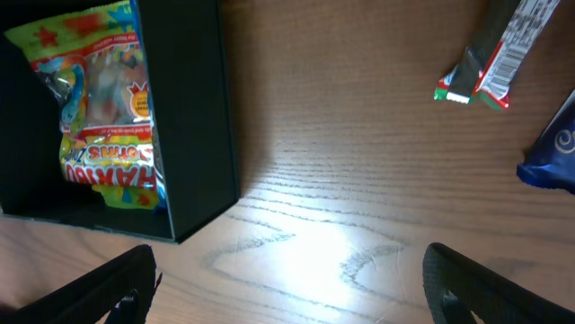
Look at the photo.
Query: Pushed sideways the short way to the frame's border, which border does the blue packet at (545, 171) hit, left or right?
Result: right
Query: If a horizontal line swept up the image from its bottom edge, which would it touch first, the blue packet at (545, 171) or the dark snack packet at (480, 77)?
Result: the blue packet
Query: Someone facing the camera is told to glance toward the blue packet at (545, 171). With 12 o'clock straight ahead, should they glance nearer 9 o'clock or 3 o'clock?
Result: 9 o'clock
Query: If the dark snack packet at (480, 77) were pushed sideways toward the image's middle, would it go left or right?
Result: left
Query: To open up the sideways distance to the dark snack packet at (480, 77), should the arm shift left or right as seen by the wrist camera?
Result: left
